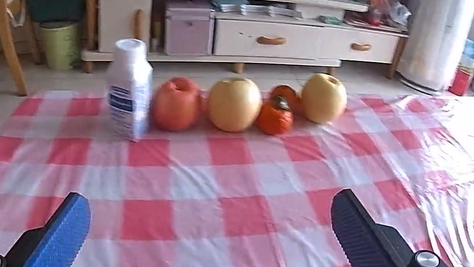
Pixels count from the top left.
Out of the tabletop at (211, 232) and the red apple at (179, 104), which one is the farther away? red apple
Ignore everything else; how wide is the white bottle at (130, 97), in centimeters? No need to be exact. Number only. 6
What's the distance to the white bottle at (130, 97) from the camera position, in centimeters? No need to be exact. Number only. 40
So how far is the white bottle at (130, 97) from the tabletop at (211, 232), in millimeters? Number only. 195
